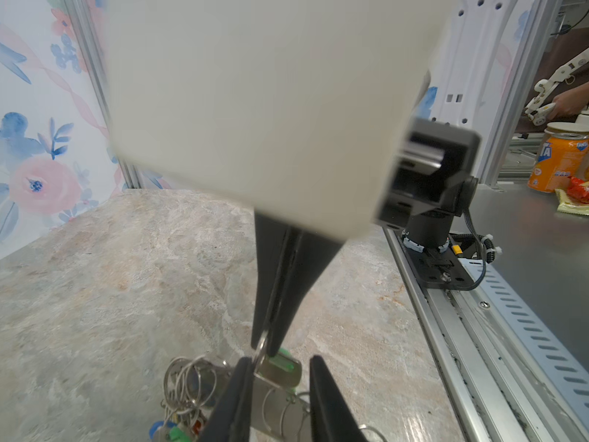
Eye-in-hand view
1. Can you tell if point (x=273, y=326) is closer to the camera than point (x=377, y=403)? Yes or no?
Yes
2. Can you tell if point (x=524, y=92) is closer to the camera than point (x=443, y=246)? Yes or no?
No
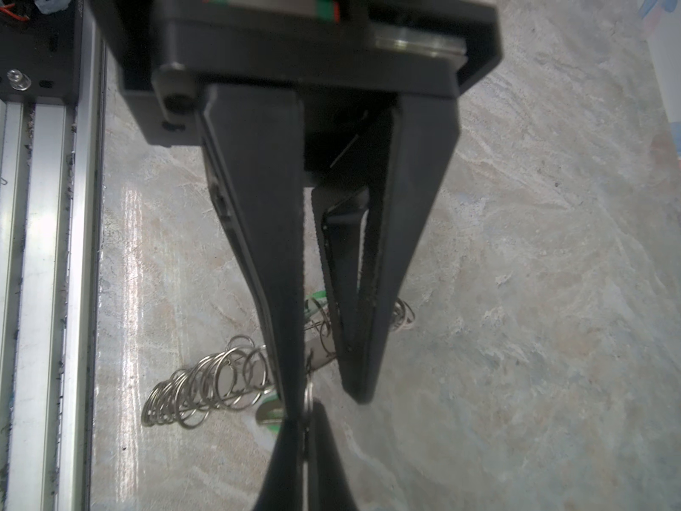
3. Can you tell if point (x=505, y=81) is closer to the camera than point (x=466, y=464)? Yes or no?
No
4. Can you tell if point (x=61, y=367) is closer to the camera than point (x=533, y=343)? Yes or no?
Yes
